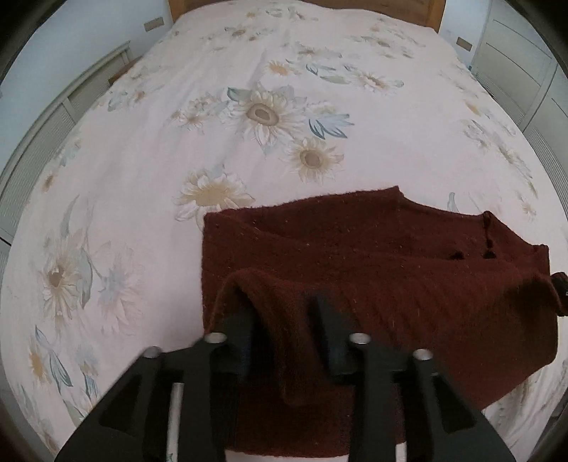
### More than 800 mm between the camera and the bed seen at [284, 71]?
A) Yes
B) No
B

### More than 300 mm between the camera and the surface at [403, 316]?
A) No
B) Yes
A

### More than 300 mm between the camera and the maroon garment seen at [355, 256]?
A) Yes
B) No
B

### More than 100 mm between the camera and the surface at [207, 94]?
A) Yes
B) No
A

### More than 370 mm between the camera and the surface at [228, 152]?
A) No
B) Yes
A

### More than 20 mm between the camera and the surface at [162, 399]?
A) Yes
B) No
A

